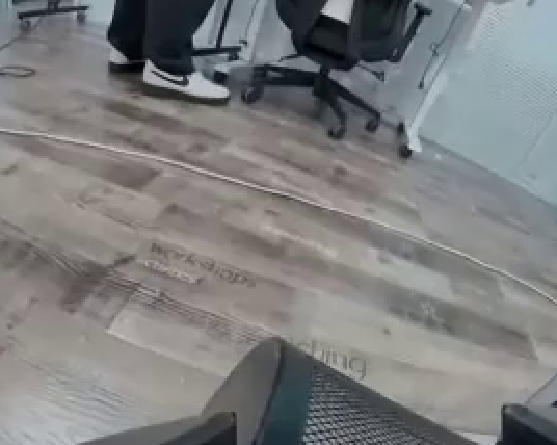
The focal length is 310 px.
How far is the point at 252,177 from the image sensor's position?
80.8cm

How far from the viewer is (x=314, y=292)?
0.546m

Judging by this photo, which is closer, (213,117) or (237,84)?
(213,117)

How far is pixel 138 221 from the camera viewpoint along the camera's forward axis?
0.590 metres

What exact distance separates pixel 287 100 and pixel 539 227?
4.464 feet

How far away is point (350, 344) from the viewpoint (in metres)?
0.467

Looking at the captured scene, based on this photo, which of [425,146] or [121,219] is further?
[425,146]

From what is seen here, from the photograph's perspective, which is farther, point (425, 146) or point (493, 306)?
point (425, 146)

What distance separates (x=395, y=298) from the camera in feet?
1.884

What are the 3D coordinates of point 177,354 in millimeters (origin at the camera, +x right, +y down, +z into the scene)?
(-139, 168, 401)

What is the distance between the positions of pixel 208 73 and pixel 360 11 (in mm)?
732

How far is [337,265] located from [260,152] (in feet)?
1.522

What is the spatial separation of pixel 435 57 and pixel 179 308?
1472 millimetres

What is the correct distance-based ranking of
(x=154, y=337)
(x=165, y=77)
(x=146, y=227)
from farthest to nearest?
(x=165, y=77) > (x=146, y=227) > (x=154, y=337)

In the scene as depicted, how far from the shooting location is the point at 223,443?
0.065 m

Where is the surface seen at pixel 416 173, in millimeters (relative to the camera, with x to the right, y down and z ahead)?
(547, -211, 1184)

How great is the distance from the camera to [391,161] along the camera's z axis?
3.982 ft

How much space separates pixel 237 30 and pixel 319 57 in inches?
26.66

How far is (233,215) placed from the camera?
0.671 m

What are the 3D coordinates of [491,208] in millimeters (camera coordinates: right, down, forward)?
(896, -80, 1137)

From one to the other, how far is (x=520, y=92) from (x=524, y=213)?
2.493 ft

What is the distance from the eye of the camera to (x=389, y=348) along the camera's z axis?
471 mm

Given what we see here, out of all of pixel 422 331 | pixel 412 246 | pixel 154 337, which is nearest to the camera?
pixel 154 337
